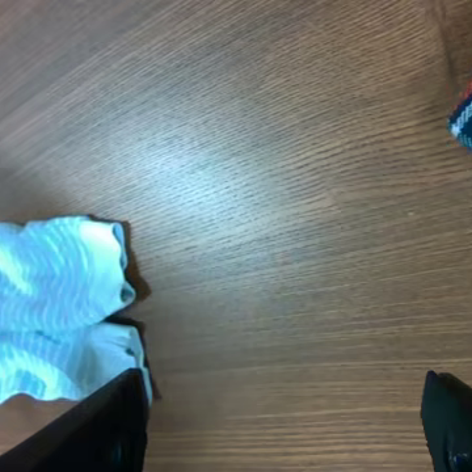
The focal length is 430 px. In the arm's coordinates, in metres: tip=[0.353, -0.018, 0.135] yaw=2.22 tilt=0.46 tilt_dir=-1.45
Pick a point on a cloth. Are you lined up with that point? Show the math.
Cloth: at (5, 333)
Spot straight below the gripper: (403, 249)
Gap right in the picture: about -0.322 m
Gap up in the picture: about -0.101 m
Picture right, in the arm's axes = (cos(yaw), sin(yaw)) = (cos(2.22), sin(2.22)) = (-0.605, 0.797)
Picture up, in the arm's axes = (-sin(yaw), cos(yaw)) = (-0.797, -0.605)
Move = gap right * picture right + gap up * picture up = -0.322 * (-0.605, 0.797) + (-0.101) * (-0.797, -0.605) = (0.275, -0.196) m
New position = tip + move = (0.353, -0.018) + (0.275, -0.196) = (0.628, -0.214) m
Length of the move = sqrt(0.275^2 + (-0.196)^2) = 0.338 m
Lined up (within 0.02 m)? 0.338 >= 0.02, so no
